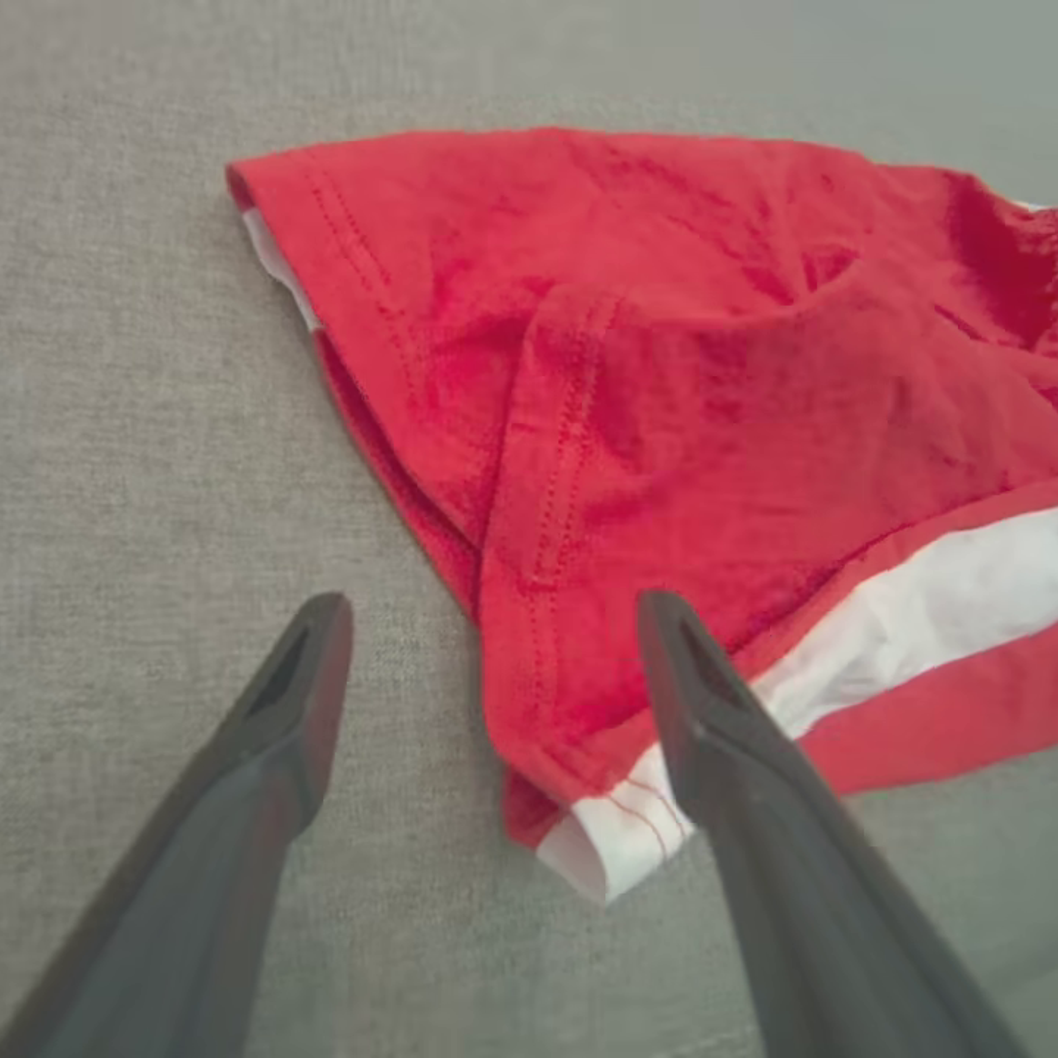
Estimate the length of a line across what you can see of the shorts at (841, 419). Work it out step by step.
Actual size ≈ 20.1 cm
Edges: (742, 138), (965, 771)
Size in pixels = √((965 − 742)² + (771 − 138)²) = 671 px
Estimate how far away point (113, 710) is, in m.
0.13
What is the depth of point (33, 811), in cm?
11.8
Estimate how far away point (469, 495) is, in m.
0.16
